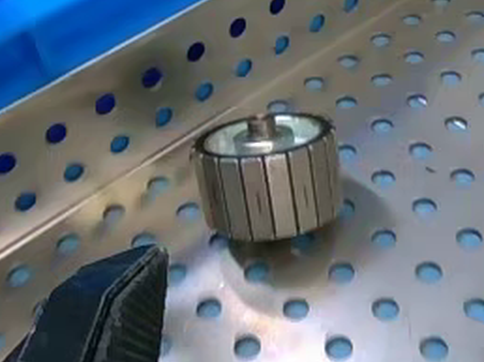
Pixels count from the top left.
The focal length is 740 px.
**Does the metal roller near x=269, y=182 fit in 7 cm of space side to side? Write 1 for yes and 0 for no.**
1

